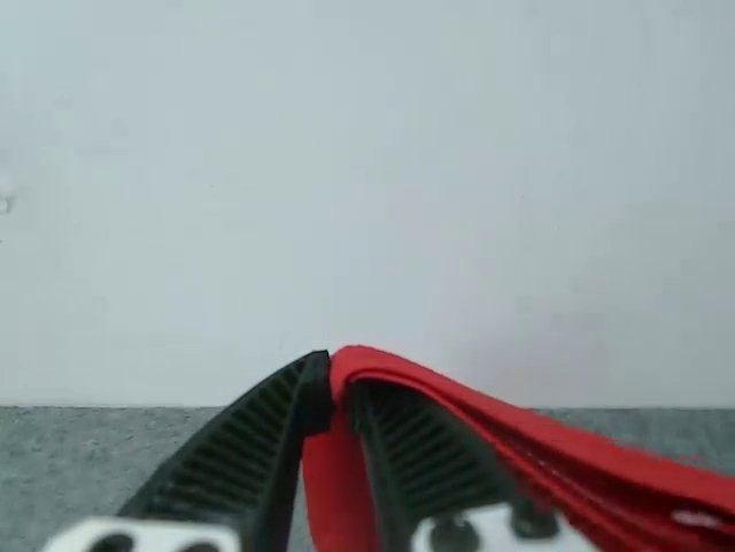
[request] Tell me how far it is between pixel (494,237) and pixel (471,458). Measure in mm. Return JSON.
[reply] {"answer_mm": 335}
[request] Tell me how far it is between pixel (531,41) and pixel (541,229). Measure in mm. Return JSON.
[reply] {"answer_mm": 134}
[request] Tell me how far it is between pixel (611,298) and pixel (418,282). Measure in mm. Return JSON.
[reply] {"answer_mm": 159}
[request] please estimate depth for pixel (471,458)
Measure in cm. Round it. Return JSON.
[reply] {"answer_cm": 9}
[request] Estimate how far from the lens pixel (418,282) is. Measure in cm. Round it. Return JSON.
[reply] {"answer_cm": 43}
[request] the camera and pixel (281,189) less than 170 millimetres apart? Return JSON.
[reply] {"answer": false}
